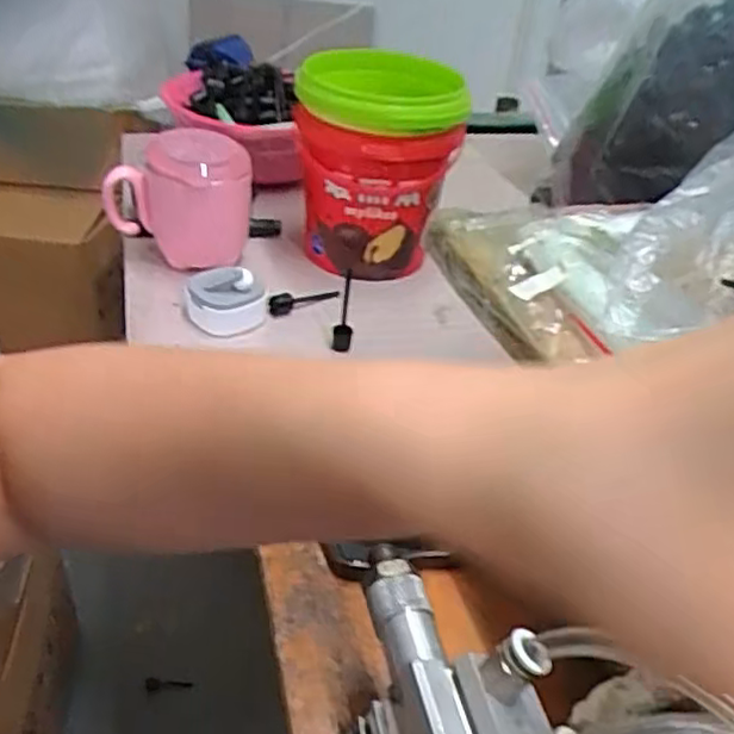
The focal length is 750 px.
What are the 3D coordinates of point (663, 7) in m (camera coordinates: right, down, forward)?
(0.189, -0.229, 0.478)

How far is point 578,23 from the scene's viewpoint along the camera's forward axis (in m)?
0.705

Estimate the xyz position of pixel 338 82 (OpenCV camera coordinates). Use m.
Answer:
(-0.021, -0.210, 0.555)

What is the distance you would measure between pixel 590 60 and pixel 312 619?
64.8 cm

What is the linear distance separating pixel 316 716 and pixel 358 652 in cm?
3.5

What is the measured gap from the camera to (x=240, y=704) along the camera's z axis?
1056 mm

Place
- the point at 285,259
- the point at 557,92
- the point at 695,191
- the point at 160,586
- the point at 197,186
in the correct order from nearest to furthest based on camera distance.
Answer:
the point at 695,191, the point at 197,186, the point at 285,259, the point at 557,92, the point at 160,586

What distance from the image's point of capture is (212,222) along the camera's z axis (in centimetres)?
58.0

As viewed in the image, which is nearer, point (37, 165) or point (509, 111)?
point (509, 111)

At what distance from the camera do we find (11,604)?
67.3cm

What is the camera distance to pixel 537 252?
36.3 centimetres

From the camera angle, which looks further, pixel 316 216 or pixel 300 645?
pixel 316 216

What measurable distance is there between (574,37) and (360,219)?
329 millimetres

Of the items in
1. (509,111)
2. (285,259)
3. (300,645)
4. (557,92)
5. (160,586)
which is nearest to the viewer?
(300,645)

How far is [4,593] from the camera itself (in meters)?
0.661

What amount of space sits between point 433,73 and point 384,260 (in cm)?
14.7

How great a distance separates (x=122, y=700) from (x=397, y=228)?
2.788 ft

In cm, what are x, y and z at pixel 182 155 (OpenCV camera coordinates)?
(-13.6, -15.7, 55.6)

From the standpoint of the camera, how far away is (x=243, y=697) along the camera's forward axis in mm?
1057

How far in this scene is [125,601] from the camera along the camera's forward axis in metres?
1.113

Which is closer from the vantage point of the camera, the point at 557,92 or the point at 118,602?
the point at 557,92

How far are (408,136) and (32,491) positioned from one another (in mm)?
378

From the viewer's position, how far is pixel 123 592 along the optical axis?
3.665ft
